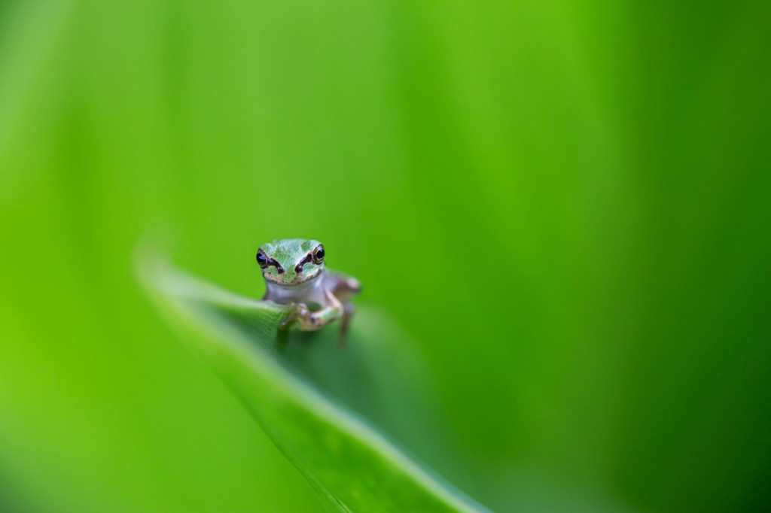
From the image, the width of the frog near column 307, row 286 is estimated at 0.4 inches.
Seen from the camera, the frog near column 307, row 286 lies at a depth of 4.6 inches.
